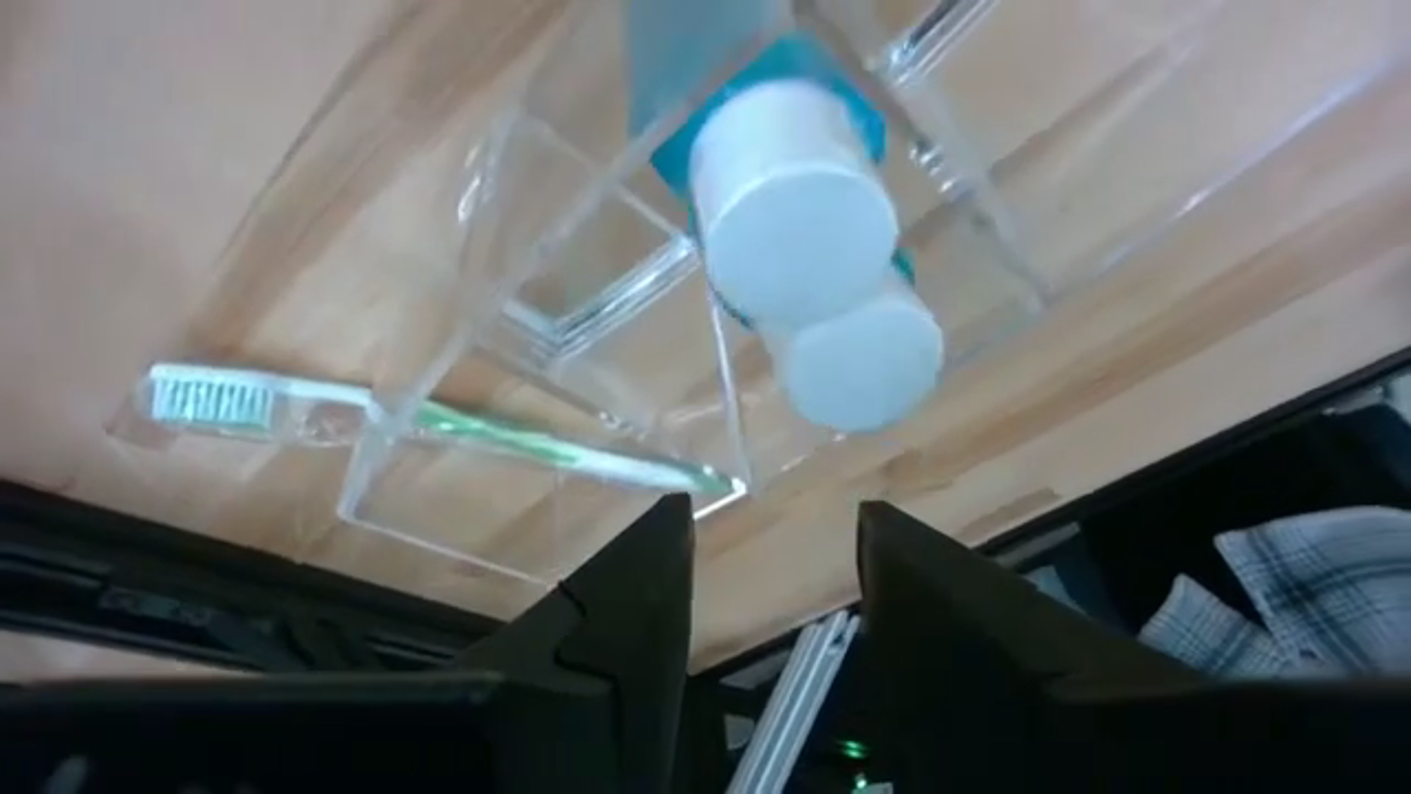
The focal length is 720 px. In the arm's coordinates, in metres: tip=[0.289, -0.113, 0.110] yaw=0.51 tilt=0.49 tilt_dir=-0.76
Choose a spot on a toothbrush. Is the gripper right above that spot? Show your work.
Toothbrush: at (208, 398)
Spot straight below the gripper: (687, 184)
Offset right in the picture ≈ -0.140 m
Offset up in the picture ≈ -0.051 m
Picture right, in the arm's axes = (cos(yaw), sin(yaw)) = (cos(0.51), sin(0.51)) = (0.873, 0.488)
Picture up, in the arm's axes = (-sin(yaw), cos(yaw)) = (-0.488, 0.873)
Move = offset right · picture right + offset up · picture up = -0.140 · (0.873, 0.488) + (-0.051) · (-0.488, 0.873) = (-0.097, -0.113) m
Target = tip + move = (0.289, -0.113) + (-0.097, -0.113) = (0.192, -0.226) m
Length of the move = √((-0.097)² + (-0.113)²) = 0.149 m
Lined up (within 0.02 m)? 0.149 ≥ 0.02, so no
